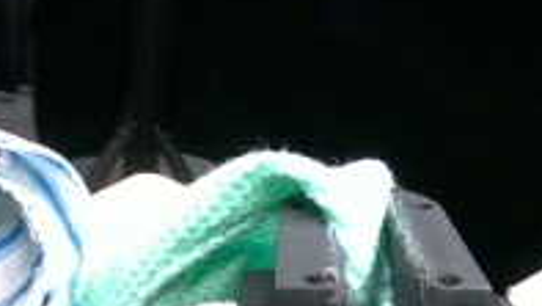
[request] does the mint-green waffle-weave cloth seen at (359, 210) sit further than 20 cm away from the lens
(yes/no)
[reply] no
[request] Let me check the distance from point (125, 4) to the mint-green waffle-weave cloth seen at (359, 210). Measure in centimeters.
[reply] 163.8 cm
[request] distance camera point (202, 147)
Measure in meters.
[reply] 1.787 m
